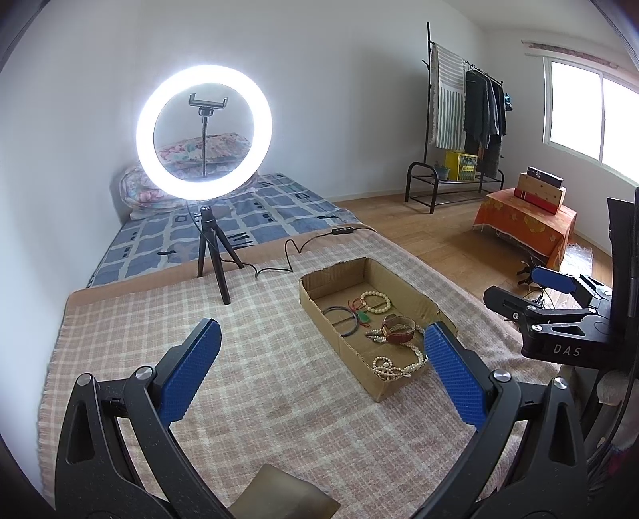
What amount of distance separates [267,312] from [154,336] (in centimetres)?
23.9

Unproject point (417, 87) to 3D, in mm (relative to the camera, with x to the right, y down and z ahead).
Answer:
(936, -1573, 1835)

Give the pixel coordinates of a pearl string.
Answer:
(392, 370)

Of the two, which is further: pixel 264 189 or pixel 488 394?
pixel 264 189

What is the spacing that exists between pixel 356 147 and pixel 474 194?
65.18 inches

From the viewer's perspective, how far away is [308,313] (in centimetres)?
45.5

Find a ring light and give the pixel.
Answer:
(204, 130)

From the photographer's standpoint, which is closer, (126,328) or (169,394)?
(169,394)

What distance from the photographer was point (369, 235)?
751 millimetres

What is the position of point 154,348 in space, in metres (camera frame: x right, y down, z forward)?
(-0.307, 0.180, 0.356)

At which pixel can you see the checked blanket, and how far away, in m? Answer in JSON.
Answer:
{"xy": [248, 383], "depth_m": 0.323}

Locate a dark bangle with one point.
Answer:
[340,319]

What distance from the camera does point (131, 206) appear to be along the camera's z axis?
91.9 centimetres

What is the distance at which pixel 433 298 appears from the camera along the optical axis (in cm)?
49.0

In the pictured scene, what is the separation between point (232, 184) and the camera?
0.443 metres

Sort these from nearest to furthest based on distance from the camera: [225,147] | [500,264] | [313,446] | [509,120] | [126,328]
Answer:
[313,446]
[126,328]
[225,147]
[500,264]
[509,120]

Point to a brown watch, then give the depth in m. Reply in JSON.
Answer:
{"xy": [397, 333], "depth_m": 0.369}

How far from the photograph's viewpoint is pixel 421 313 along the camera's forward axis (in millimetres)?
413

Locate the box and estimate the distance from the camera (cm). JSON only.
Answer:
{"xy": [403, 288], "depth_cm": 44.8}

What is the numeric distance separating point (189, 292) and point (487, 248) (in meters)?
1.658

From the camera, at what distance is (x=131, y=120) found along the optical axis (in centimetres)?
104.9

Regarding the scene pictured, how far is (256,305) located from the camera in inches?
18.88

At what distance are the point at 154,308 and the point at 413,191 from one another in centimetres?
234.2
